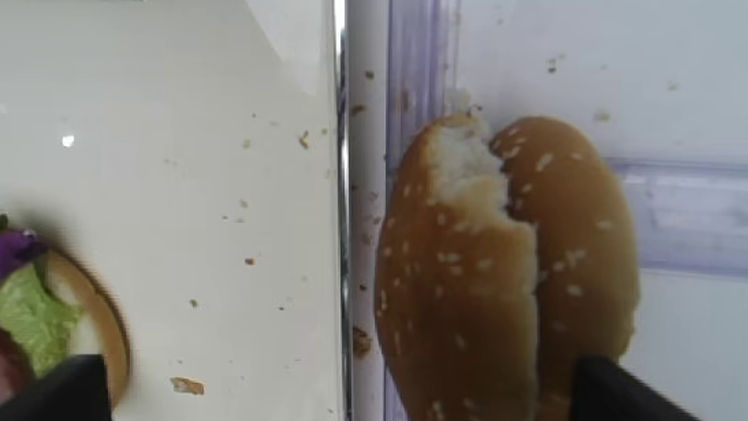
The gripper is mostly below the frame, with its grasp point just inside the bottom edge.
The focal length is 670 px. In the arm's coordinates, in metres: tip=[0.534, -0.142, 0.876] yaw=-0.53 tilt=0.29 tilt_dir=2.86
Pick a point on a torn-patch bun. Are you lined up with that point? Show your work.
Torn-patch bun: at (454, 300)
Spot straight below the gripper: (381, 310)
Error right in the image ≈ 0.018 m
Error up in the image ≈ 0.015 m
Image right, in the arm's axes = (cos(yaw), sin(yaw)) = (cos(-0.53), sin(-0.53)) = (0.863, -0.506)
Image up, in the arm's axes = (-sin(yaw), cos(yaw)) = (0.506, 0.863)
Move = error right · image right + error up · image up = 0.018 · (0.863, -0.506) + 0.015 · (0.506, 0.863) = (0.023, 0.004) m
Target = tip + move = (0.534, -0.142) + (0.023, 0.004) = (0.557, -0.138) m
Distance to move = √(0.023² + 0.004²) = 0.023 m
Lined up (within 0.02 m)? 0.023 ≥ 0.02, so no
